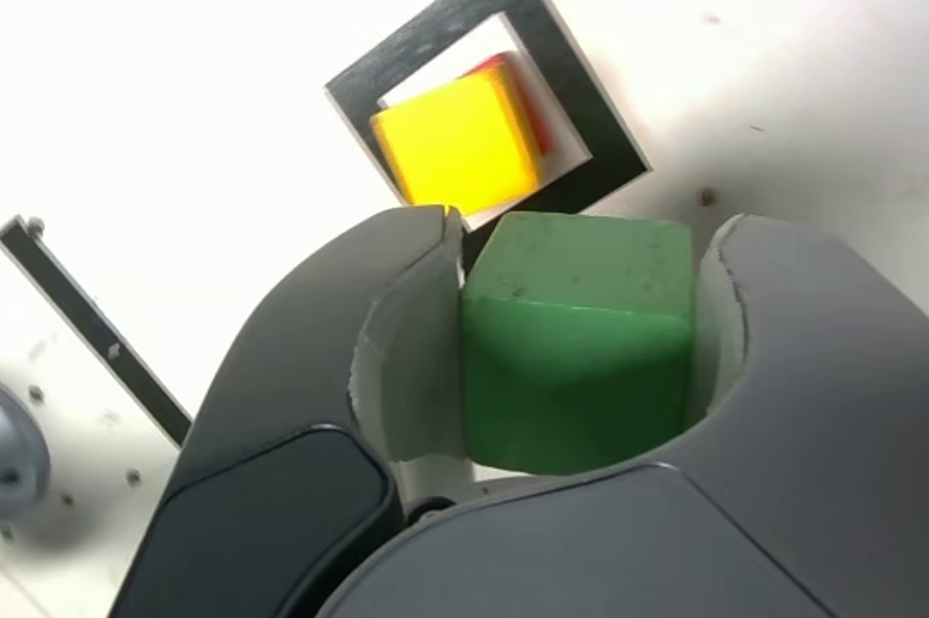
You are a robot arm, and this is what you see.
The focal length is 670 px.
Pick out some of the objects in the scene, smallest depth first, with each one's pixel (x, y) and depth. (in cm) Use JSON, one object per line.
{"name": "yellow cube", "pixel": [466, 145], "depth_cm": 20.7}
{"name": "red cube", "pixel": [538, 126], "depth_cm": 28.1}

